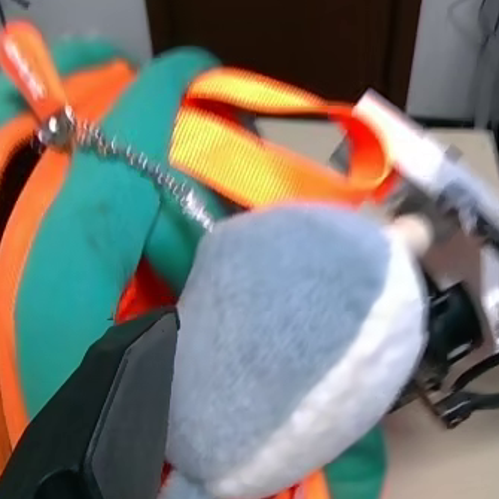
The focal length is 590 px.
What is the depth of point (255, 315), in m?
0.138
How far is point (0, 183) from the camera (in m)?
0.152
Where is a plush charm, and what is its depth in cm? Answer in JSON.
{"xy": [289, 343], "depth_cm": 13.5}
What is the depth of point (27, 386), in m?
0.133
